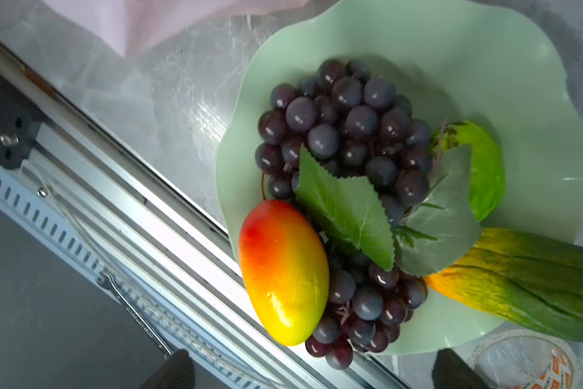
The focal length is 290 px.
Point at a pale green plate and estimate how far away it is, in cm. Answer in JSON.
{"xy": [466, 56], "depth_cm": 16.9}
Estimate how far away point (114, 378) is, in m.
0.361
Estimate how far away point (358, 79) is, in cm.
17.3
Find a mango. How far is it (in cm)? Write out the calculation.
Pixel: (282, 258)
Edge pixels: (266, 200), (305, 339)
Size in the image = sqrt((305 - 266)**2 + (339 - 200)**2) = 144 px
True size ~ 7.7 cm
Depth = focal length * true size / size in the image = 290 * 7.7 / 144 = 15.5 cm
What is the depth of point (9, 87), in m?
0.265
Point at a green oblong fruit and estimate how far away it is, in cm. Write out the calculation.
Pixel: (463, 133)
Edge pixels: (457, 121), (498, 204)
Size in the image = sqrt((498 - 457)**2 + (204 - 121)**2) = 93 px
True size ~ 5.6 cm
Depth = focal length * true size / size in the image = 290 * 5.6 / 93 = 17.5 cm
